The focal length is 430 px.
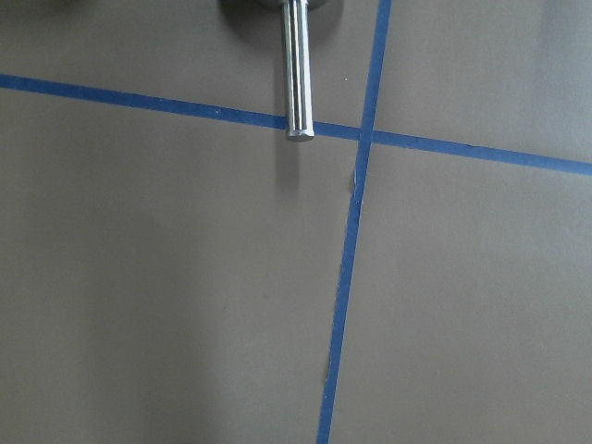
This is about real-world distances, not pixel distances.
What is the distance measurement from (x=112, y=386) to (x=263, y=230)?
0.169m

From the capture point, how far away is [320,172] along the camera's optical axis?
341 millimetres

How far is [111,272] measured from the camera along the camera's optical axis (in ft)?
1.080

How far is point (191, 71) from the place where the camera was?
32.7 centimetres

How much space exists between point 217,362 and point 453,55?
1.020ft

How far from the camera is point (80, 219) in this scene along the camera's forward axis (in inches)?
12.79

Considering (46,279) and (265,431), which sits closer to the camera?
(46,279)

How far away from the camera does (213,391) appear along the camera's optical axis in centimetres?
34.2

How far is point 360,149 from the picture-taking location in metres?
0.343

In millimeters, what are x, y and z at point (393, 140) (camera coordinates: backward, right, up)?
(-345, 78, 65)

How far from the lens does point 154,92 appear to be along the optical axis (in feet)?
1.067

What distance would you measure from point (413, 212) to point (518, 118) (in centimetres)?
11.8

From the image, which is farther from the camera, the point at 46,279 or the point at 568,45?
the point at 568,45

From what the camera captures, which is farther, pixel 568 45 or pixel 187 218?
pixel 568 45

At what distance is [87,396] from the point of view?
33.2 centimetres

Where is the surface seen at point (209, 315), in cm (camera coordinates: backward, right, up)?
(-33.8, -6.9, -7.5)

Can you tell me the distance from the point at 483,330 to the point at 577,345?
3.47 inches

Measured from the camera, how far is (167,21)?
1.060ft

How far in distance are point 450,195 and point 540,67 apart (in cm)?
13.1

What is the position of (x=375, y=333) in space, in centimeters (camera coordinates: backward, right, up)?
(-35.2, 6.4, -9.3)

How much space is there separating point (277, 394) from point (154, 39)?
294mm
